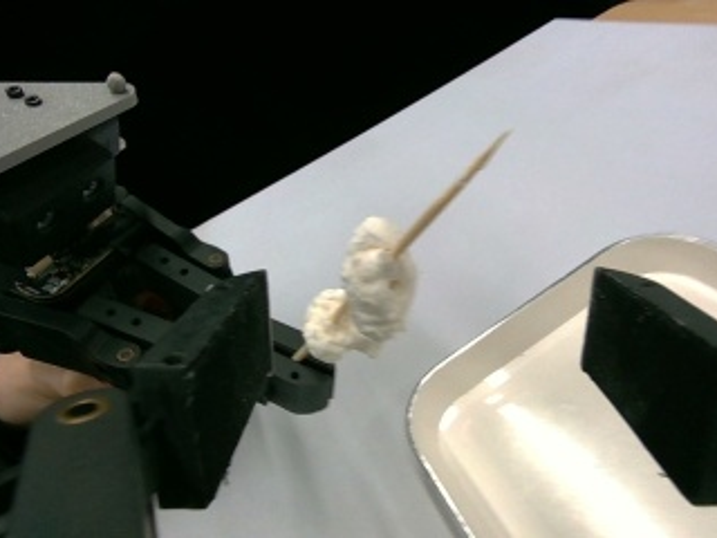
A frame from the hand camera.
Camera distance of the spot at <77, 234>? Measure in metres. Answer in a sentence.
In this image, the depth of the spot at <77, 234> is roughly 0.187 m.
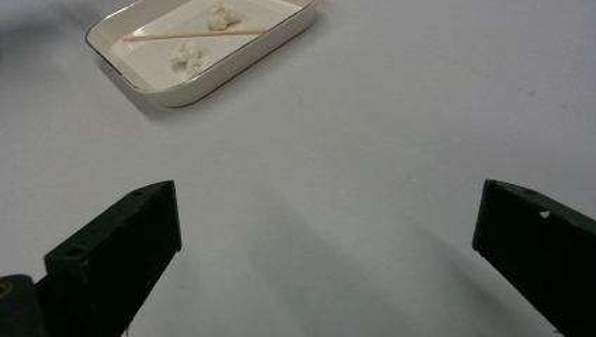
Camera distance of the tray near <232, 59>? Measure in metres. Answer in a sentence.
In this image, the depth of the tray near <232, 59> is roughly 0.187 m.
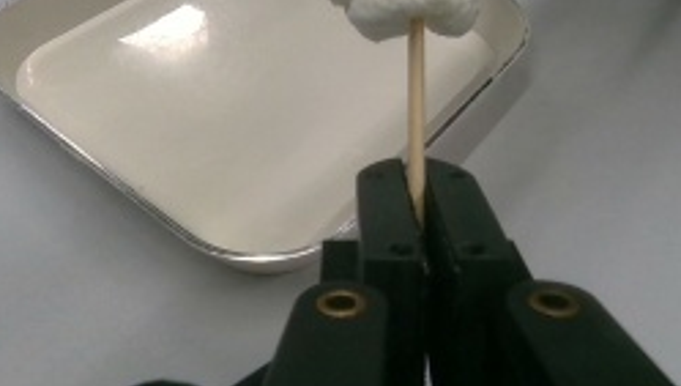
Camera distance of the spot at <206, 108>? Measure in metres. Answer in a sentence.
In this image, the depth of the spot at <206, 108> is roughly 0.200 m.
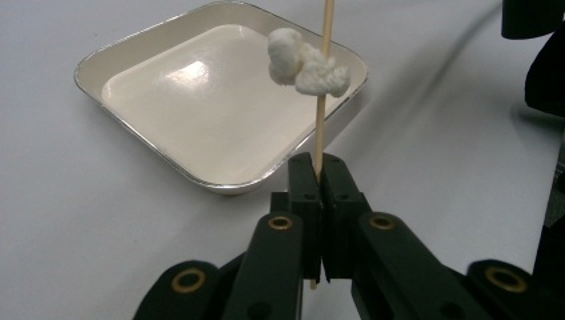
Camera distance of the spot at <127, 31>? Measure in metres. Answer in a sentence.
In this image, the depth of the spot at <127, 31> is roughly 0.240 m.
